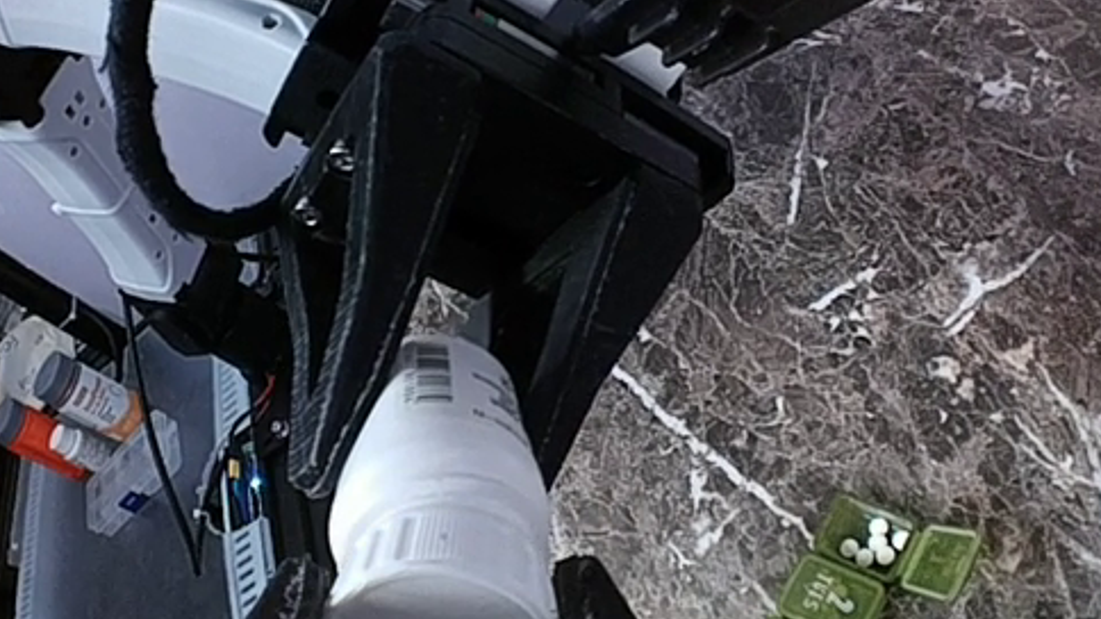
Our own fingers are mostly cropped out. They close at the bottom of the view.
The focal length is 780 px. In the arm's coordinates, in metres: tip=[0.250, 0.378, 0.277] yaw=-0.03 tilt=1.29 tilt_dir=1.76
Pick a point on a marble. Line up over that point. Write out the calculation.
Marble: at (924, 319)
Where the gripper would land: (438, 593)
Offset right in the image ≈ 0.085 m
Offset up in the image ≈ 0.151 m
Image right, in the arm's axes = (cos(yaw), sin(yaw)) = (cos(-0.03), sin(-0.03)) = (1.000, -0.030)
Image up, in the arm's axes = (-sin(yaw), cos(yaw)) = (0.030, 1.000)
Move = offset right · image right + offset up · image up = 0.085 · (1.000, -0.030) + 0.151 · (0.030, 1.000) = (0.090, 0.148) m
Target = tip + move = (0.250, 0.378) + (0.090, 0.148) = (0.340, 0.526) m
Distance to move = √(0.090² + 0.148²) = 0.173 m
Lined up before moving (within 0.02 m)? 0.173 ≥ 0.02, so no
